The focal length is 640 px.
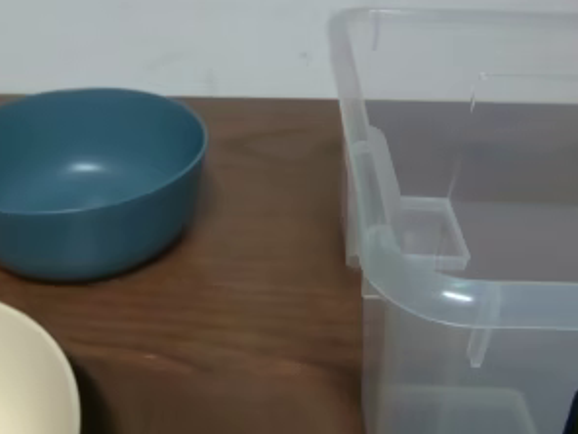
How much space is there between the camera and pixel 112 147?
461 mm

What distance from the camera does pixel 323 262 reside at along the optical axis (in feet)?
1.299

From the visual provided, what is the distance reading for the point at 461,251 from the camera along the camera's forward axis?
39.9 cm

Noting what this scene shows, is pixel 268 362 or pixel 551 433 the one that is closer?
pixel 551 433

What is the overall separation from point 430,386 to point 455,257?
0.205 metres

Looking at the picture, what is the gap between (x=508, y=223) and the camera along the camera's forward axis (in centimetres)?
42.9

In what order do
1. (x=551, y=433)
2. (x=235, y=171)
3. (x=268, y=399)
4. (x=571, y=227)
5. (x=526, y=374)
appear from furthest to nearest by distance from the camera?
1. (x=235, y=171)
2. (x=571, y=227)
3. (x=268, y=399)
4. (x=526, y=374)
5. (x=551, y=433)

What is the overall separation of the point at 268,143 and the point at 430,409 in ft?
1.145

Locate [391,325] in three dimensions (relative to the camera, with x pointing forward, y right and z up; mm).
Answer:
(186, 29, -31)

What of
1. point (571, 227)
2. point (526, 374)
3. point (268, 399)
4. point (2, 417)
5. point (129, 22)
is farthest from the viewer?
point (129, 22)

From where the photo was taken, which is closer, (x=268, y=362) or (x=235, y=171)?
(x=268, y=362)

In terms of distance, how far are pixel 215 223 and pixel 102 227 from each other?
0.106m

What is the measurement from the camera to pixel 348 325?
35.2 cm

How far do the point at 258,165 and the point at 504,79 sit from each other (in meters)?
0.190

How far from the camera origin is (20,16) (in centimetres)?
56.2

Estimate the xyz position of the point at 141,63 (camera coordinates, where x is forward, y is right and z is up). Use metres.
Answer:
(0.588, -0.140, 0.145)

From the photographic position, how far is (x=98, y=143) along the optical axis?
461 millimetres

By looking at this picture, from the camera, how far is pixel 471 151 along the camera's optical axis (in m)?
0.428

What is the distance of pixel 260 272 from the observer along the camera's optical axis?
0.386m

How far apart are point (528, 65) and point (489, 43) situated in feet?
0.096

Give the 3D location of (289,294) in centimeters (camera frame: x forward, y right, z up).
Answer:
(37.1, 0.0, -4.5)

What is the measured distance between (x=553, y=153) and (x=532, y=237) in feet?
0.194

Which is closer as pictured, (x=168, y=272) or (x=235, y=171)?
(x=168, y=272)
